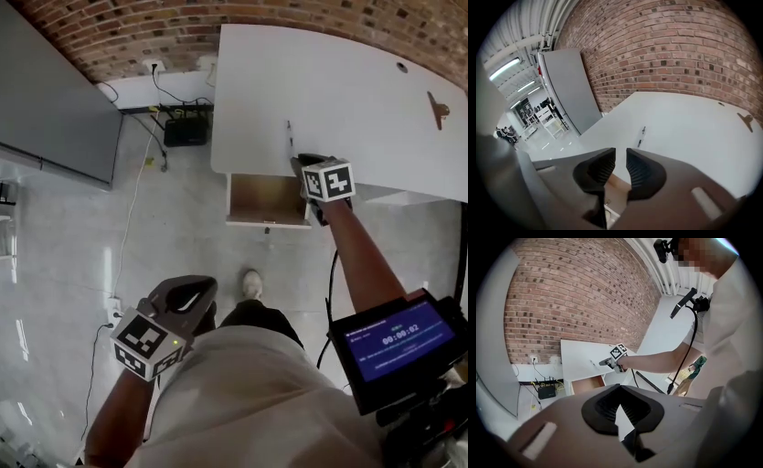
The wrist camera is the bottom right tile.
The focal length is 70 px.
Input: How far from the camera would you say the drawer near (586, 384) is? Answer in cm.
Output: Approximately 57.6 centimetres.
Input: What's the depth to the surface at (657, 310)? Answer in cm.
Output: Approximately 164.9 centimetres.
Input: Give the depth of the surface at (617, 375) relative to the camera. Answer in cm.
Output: Approximately 121.3 centimetres.
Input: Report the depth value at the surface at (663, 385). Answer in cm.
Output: Approximately 157.4 centimetres.
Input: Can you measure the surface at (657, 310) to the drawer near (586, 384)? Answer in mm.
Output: Approximately 2358 millimetres.
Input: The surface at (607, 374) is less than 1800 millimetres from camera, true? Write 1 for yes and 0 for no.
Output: 1
